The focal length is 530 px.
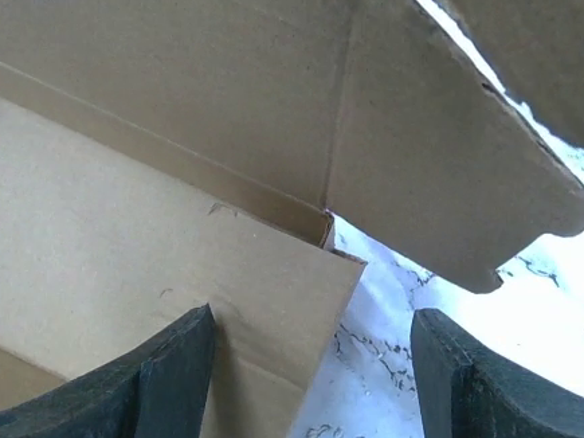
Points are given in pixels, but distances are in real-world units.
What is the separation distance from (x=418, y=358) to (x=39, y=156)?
0.454 ft

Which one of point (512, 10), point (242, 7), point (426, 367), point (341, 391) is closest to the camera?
point (512, 10)

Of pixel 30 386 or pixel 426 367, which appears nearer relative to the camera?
pixel 426 367

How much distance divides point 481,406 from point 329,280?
0.07 metres

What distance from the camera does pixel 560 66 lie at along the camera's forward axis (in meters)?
0.07

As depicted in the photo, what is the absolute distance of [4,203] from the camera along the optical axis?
18.6cm

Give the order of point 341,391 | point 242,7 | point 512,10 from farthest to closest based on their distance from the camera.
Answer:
point 341,391 → point 242,7 → point 512,10

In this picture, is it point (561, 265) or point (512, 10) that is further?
point (561, 265)

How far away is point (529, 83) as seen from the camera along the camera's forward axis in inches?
2.76

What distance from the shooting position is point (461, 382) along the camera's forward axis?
0.09 metres

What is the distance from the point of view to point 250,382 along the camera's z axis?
146mm

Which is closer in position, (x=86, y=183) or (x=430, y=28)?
(x=430, y=28)

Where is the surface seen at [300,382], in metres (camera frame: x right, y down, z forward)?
(0.002, 0.045, 0.142)

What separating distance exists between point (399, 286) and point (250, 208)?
0.229ft

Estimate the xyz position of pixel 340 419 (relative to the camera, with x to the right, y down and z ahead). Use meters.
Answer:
(0.018, 0.075, 0.192)

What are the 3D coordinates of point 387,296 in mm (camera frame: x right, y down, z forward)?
(36, 29, 196)

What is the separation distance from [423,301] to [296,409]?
0.242 ft

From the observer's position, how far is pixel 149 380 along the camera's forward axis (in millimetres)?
95

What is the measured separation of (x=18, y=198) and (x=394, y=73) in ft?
0.49

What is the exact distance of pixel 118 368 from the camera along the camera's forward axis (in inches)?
3.91

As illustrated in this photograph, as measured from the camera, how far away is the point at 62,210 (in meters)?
0.18

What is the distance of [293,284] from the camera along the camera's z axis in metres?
0.15
